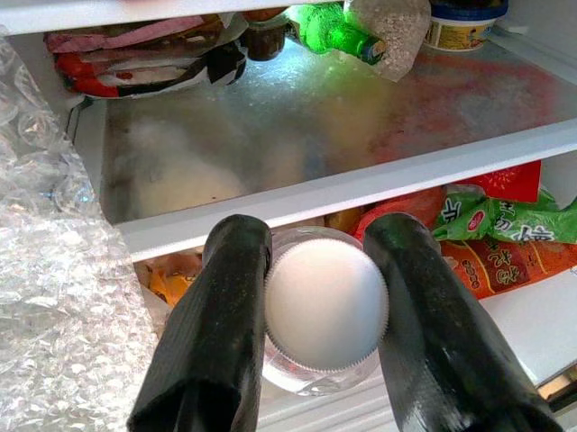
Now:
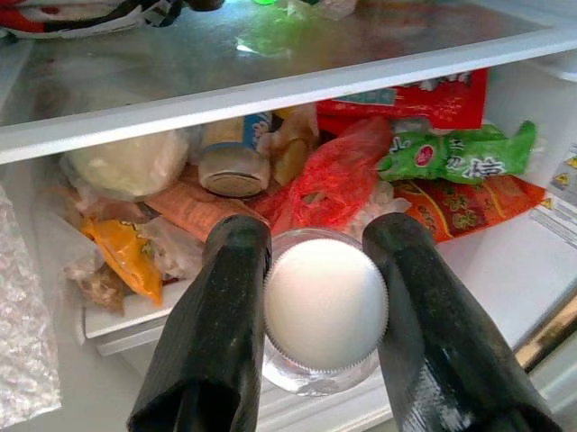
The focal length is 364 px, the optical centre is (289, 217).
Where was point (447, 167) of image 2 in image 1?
[495, 228]
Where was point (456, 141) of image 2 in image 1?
[507, 205]
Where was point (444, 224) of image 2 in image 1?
[487, 279]
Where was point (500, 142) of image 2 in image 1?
[553, 214]
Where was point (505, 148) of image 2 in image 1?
[557, 220]
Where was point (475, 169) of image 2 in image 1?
[524, 234]
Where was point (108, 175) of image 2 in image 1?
hidden
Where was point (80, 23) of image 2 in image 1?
[151, 87]
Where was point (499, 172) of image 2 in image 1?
[549, 239]
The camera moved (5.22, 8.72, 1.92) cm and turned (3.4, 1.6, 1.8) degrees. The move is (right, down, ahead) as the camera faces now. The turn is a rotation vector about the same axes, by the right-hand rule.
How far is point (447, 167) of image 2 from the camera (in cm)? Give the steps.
Same point in image 1: (495, 228)
Lens distortion: small
With the camera's turn undone = (495, 228) rotated by (-3.4, -1.6, -1.8) degrees = (483, 243)
Parallax in y = 243 − 167 = 76 px
Pixels from centre = 243 − 217 = 26 px
Depth = (focal length × move down − pixels from centre × move ahead) / parallax = (364 × 8.72 − 26 × 1.92) / 76 = (3174.08 − 49.92) / 76 = 3124.16 / 76 = 41.1 cm
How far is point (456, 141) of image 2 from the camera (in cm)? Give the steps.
Same point in image 1: (507, 205)
Lens distortion: small
With the camera's turn undone = (507, 205) rotated by (-3.4, -1.6, -1.8) degrees = (493, 220)
Parallax in y = 220 − 141 = 79 px
Pixels from centre = 220 − 217 = 3 px
Depth = (focal length × move down − pixels from centre × move ahead) / parallax = (364 × 8.72 − 3 × 1.92) / 79 = (3174.08 − 5.76) / 79 = 3168.32 / 79 = 40.1 cm
